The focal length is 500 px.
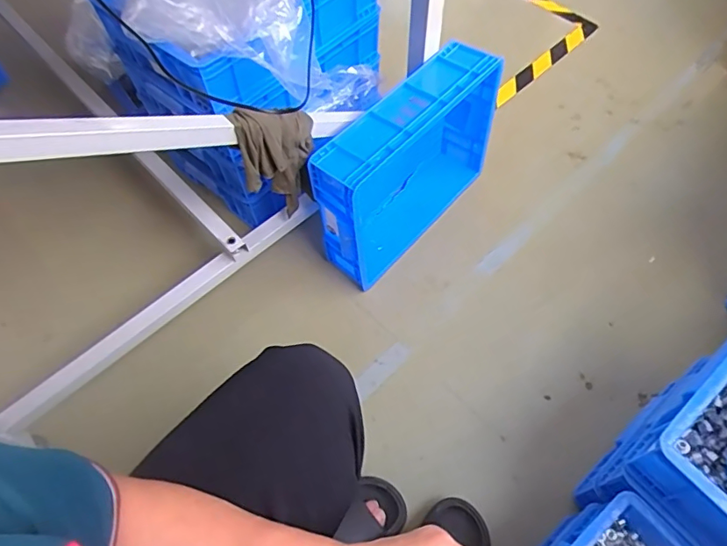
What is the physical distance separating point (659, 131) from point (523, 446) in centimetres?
84.9

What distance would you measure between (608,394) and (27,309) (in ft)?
3.602

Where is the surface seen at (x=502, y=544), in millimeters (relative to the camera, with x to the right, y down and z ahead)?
(222, 432, 803)

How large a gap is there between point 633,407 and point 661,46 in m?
1.033

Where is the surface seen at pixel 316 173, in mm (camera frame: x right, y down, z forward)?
(-75, -157, 798)

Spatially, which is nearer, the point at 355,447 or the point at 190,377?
the point at 355,447

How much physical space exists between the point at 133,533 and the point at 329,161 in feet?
1.904

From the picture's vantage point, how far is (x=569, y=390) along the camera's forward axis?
0.880 meters

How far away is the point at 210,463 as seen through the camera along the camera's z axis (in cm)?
46.6

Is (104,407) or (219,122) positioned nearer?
(219,122)

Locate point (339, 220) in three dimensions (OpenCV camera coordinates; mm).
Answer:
(-39, -86, 829)

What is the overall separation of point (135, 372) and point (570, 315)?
79.5 centimetres

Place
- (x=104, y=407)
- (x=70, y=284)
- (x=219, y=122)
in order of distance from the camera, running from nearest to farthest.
1. (x=219, y=122)
2. (x=104, y=407)
3. (x=70, y=284)

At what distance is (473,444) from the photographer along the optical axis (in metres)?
0.848

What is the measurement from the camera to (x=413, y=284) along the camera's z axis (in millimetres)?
993

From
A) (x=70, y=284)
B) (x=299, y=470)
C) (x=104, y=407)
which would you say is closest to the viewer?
(x=299, y=470)

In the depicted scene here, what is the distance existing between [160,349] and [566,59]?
1194mm

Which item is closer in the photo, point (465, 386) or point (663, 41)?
point (465, 386)

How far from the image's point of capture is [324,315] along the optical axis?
3.158ft

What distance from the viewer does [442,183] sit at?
3.611ft

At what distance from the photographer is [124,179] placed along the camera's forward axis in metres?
1.007

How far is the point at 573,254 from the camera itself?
3.400 ft

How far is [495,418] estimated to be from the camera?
33.98 inches
